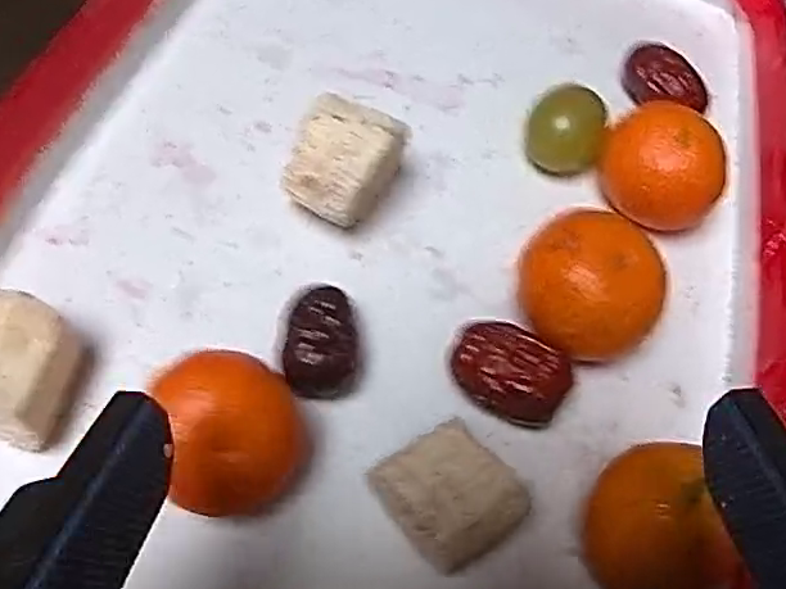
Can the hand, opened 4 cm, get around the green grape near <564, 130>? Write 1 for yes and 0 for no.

1

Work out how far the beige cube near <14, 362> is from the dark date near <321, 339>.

6.8 cm

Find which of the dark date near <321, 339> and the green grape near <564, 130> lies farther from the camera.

the green grape

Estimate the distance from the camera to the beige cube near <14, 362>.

14.9 cm

